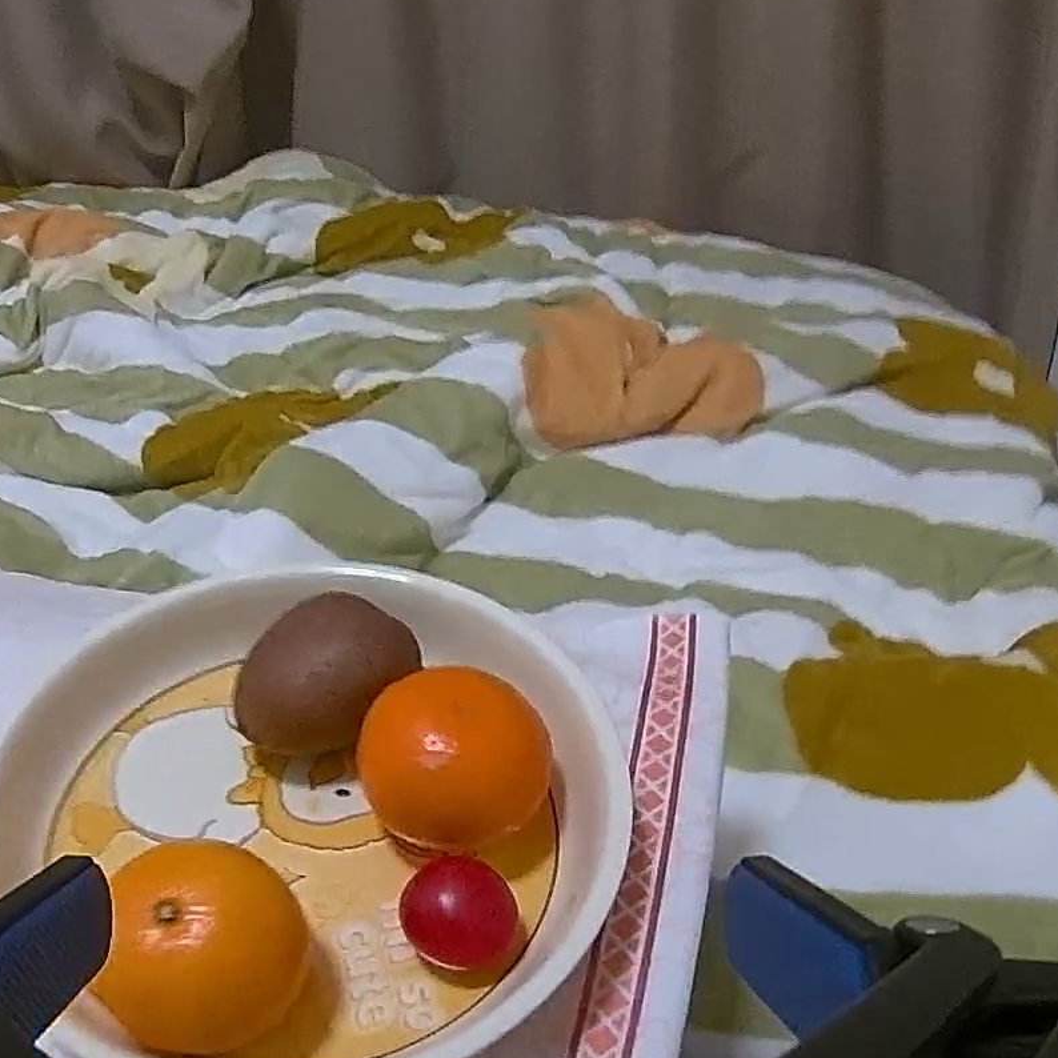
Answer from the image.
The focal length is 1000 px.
Considering only width, is the red round fruit at <459, 909> too wide to pass between fingers opened to 2.2 inches? (yes/no) No
Does the red round fruit at <459, 909> need to move down or up in the image so that it reaches the kiwi? Up
For horizontal centring in the photo, must the kiwi travel left or right? Right
